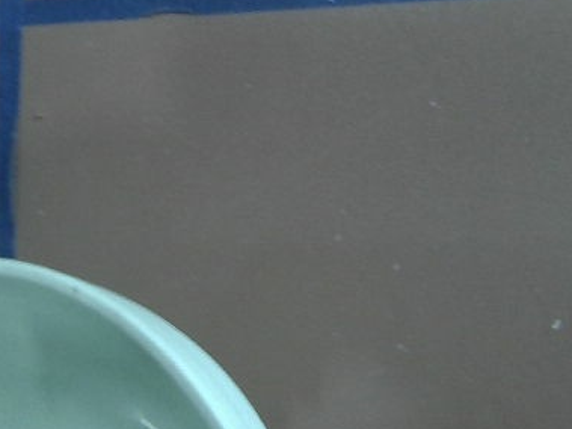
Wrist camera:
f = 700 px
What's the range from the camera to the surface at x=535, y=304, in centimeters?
about 21.4 cm
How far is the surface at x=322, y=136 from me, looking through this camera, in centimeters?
about 22.3 cm
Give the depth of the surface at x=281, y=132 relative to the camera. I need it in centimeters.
about 22.5 cm
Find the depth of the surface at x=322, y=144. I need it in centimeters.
about 22.3 cm
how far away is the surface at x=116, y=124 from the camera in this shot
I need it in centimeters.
about 23.2 cm
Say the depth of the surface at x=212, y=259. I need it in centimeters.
about 22.7 cm
